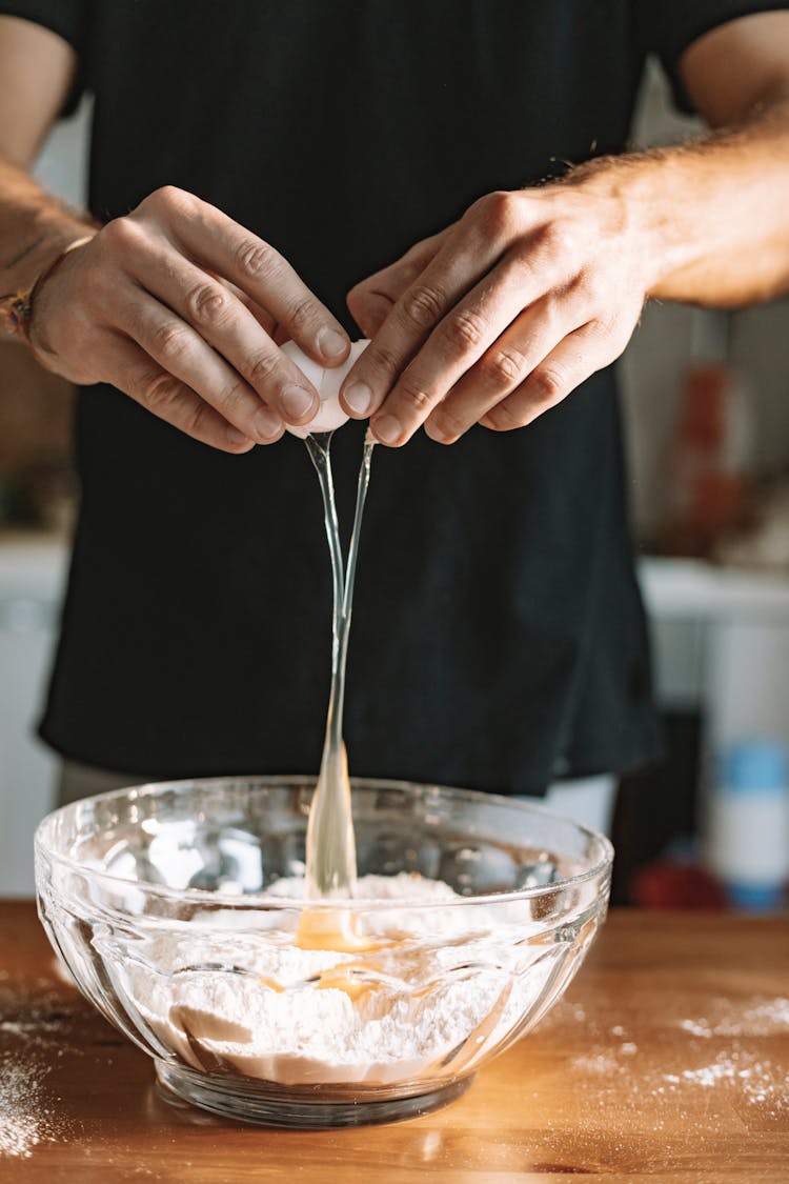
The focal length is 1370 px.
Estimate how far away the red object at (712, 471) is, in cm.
279.5
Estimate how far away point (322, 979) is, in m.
0.65
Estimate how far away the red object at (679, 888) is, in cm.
239.5
